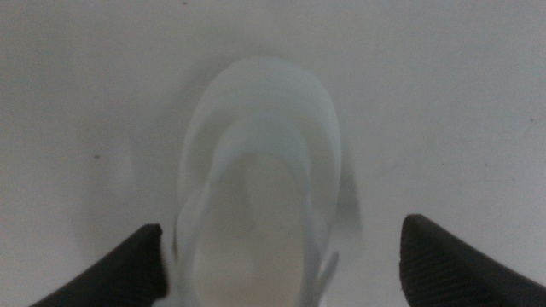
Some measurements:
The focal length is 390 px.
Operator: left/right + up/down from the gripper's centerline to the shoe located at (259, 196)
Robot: Left 1.0 centimetres and up 0.7 centimetres.
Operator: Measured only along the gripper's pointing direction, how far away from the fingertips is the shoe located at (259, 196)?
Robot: 2.0 centimetres.
